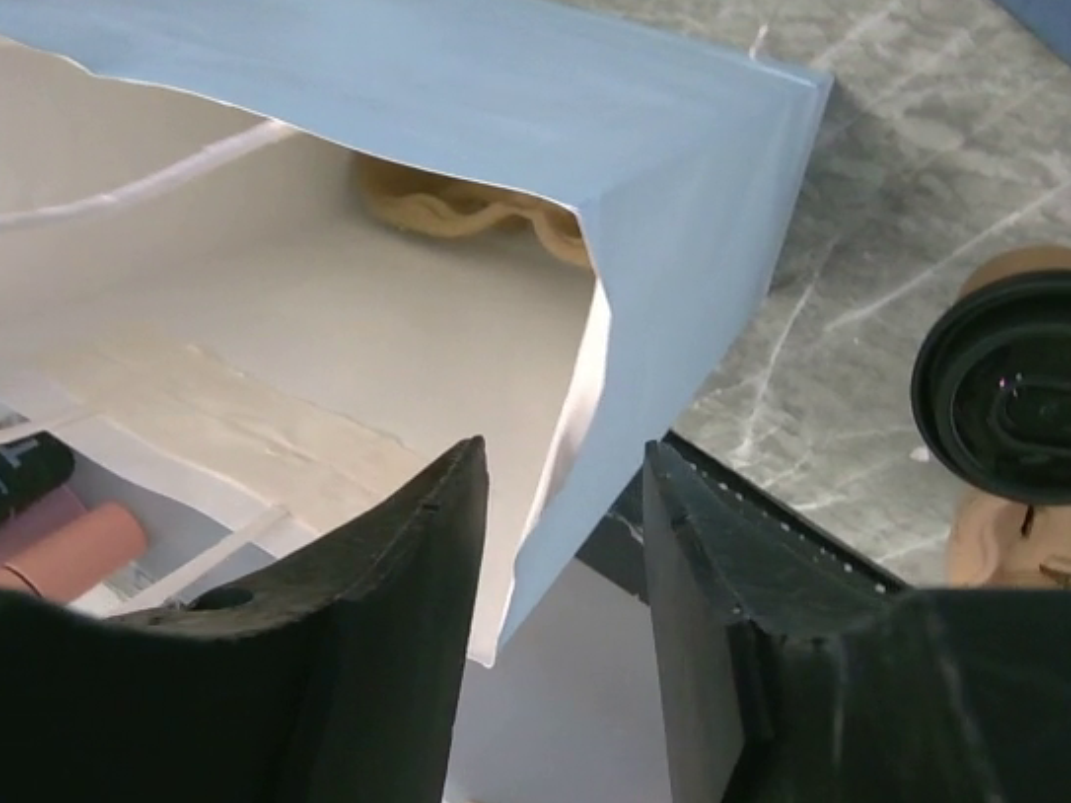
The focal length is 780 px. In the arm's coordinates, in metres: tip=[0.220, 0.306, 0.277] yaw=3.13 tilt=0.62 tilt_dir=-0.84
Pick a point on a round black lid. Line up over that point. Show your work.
Round black lid: pixel (1058, 389)
Going straight down, the gripper lands at: (583, 439)
Gap right in the picture: about 0.099 m
Gap up in the picture: about -0.037 m, ignoring height (the point only appears above the landing spot because of the viewpoint)
Picture right, in the arm's axes = (cos(yaw), sin(yaw)) = (cos(3.13), sin(3.13)) = (-1.000, 0.012)
Picture up, in the arm's axes = (-sin(yaw), cos(yaw)) = (-0.012, -1.000)
Move = gap right * picture right + gap up * picture up = 0.099 * (-1.000, 0.012) + (-0.037) * (-0.012, -1.000) = (-0.099, 0.038) m
Target = tip + move = (0.220, 0.306) + (-0.099, 0.038) = (0.121, 0.344) m
Length of the move = sqrt((-0.099)^2 + 0.038^2) = 0.106 m
Lined up before moving (within 0.02 m)? 0.106 >= 0.02, so no
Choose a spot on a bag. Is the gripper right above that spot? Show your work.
Bag: pixel (186, 285)
Going straight down, the gripper lands at: (583, 439)
Gap right in the picture: about -0.204 m
Gap up in the picture: about -0.017 m, ignoring height (the point only appears above the landing spot because of the viewpoint)
Picture right, in the arm's axes = (cos(yaw), sin(yaw)) = (cos(3.13), sin(3.13)) = (-1.000, 0.012)
Picture up, in the arm's axes = (-sin(yaw), cos(yaw)) = (-0.012, -1.000)
Move = gap right * picture right + gap up * picture up = -0.204 * (-1.000, 0.012) + (-0.017) * (-0.012, -1.000) = (0.204, 0.015) m
Target = tip + move = (0.220, 0.306) + (0.204, 0.015) = (0.424, 0.321) m
Length of the move = sqrt(0.204^2 + 0.015^2) = 0.205 m
Lined up (within 0.02 m)? 0.205 >= 0.02, so no
